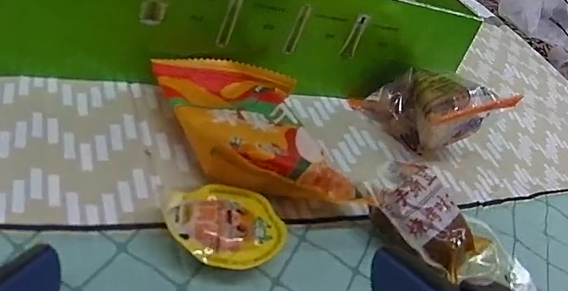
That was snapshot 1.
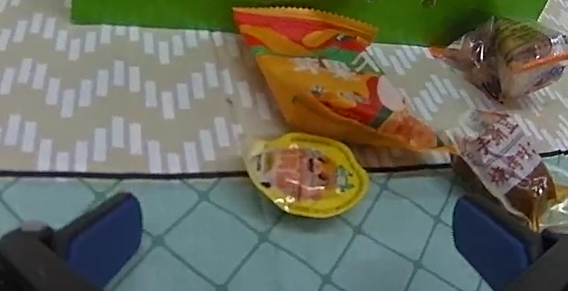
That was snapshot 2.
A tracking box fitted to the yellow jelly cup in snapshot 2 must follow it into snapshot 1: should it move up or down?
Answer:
Down.
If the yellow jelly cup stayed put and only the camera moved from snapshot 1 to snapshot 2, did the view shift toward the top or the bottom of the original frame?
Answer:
The bottom.
